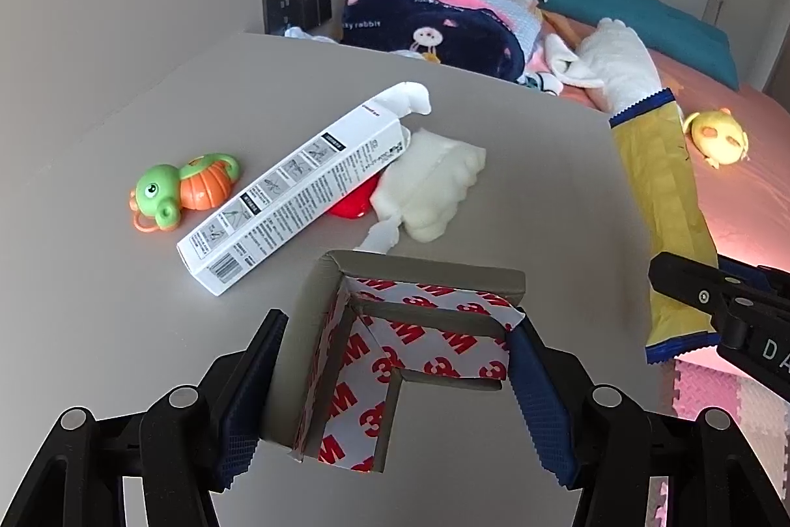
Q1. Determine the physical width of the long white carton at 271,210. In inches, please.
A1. 1.4

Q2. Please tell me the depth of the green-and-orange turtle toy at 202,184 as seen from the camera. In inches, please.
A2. 9.0

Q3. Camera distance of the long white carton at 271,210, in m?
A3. 0.194

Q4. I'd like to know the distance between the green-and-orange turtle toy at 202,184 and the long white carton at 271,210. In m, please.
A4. 0.070

